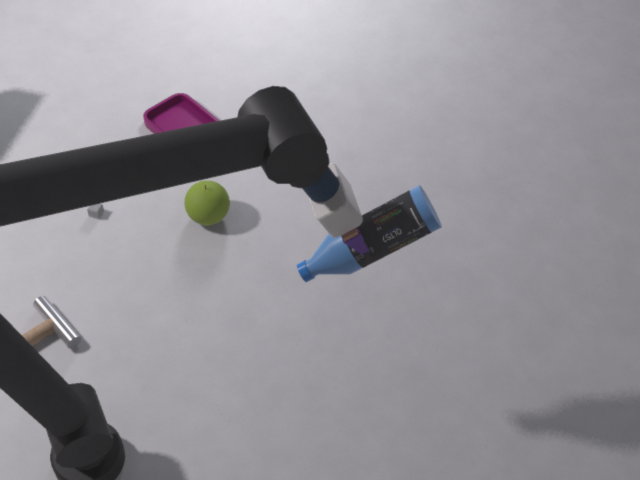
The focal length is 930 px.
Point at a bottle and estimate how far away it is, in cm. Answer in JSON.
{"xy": [377, 235], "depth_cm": 128.8}
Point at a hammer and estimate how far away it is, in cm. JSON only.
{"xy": [51, 325], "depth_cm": 156.6}
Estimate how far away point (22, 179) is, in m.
0.96
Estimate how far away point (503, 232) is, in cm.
174.8
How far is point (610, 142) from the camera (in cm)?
190.5
